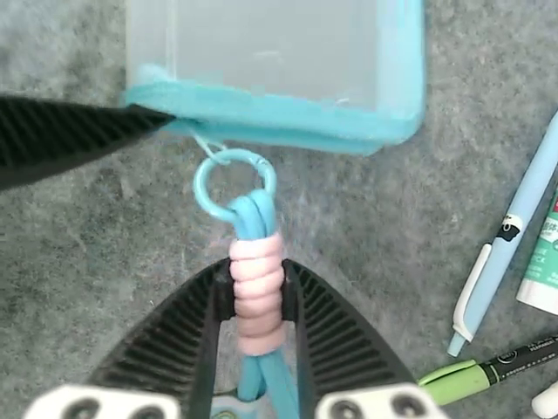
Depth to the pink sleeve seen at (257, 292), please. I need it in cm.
12.2 centimetres from the camera.
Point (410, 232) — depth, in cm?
I'd estimate 20.3 centimetres.
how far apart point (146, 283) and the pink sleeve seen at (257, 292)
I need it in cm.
About 9.5 centimetres apart.
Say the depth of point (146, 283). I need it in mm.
194 millimetres from the camera.
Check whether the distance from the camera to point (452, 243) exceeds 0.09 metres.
yes
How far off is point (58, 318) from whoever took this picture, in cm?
Depth: 19.2 centimetres.
